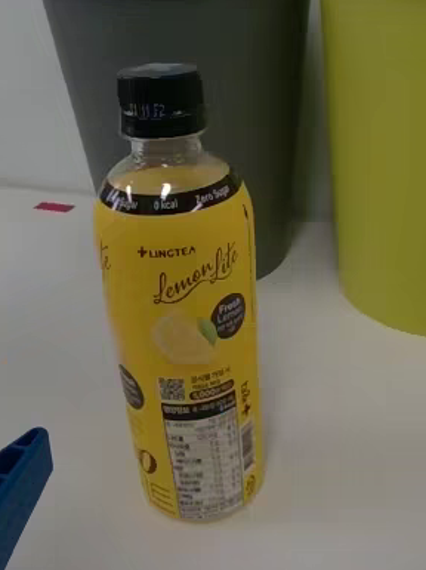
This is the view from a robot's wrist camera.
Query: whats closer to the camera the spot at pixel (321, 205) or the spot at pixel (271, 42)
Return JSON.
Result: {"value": "spot at pixel (271, 42)"}
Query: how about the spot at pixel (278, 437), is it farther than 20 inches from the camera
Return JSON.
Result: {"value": false}
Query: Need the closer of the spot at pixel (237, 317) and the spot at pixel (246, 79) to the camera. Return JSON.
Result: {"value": "spot at pixel (237, 317)"}
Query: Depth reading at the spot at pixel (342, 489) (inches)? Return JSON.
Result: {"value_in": 11.6}
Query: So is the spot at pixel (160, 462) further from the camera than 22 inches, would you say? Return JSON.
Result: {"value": false}
